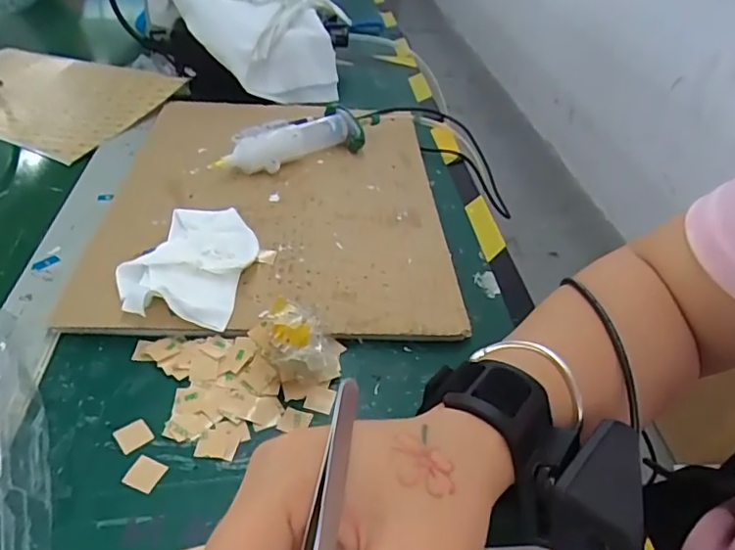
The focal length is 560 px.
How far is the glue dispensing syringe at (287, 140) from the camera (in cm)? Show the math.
Edges: (209, 167), (363, 131)
Physical size ≈ 13.7 cm
Apparent size = √((363 − 209)² + (167 − 131)²) = 158 px
Depth = focal length × physical size ÷ apparent size = 560 × 13.7 ÷ 158 = 48.6 cm
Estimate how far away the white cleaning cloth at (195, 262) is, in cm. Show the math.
Edges: (115, 268), (247, 267)
Physical size ≈ 8.6 cm
Apparent size = √((247 − 115)² + (268 − 267)²) = 132 px
Depth = focal length × physical size ÷ apparent size = 560 × 8.6 ÷ 132 = 36.5 cm
